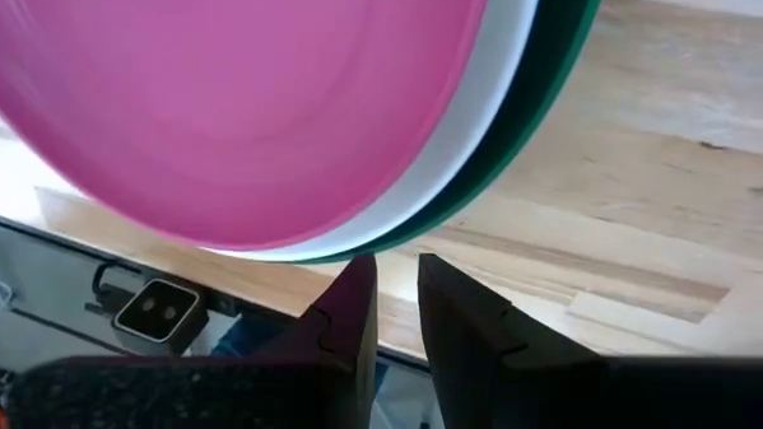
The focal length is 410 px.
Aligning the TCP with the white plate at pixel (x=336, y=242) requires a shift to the left.
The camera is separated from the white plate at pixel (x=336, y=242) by 140 millimeters.
